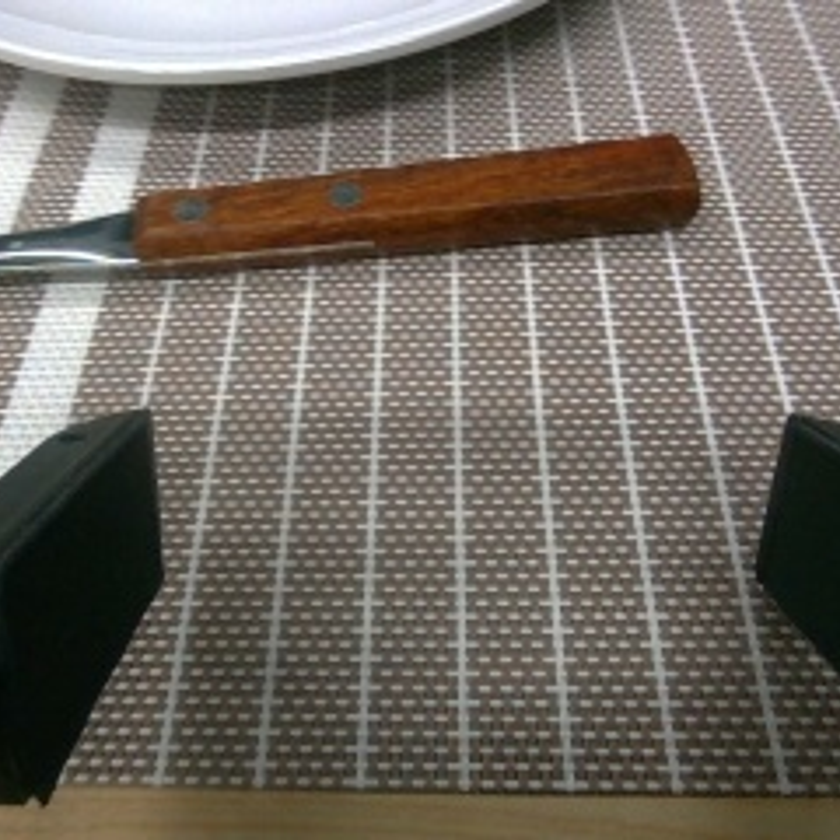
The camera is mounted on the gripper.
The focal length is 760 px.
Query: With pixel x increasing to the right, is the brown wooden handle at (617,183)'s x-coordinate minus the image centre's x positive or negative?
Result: positive
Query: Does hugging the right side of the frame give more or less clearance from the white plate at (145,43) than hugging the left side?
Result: more
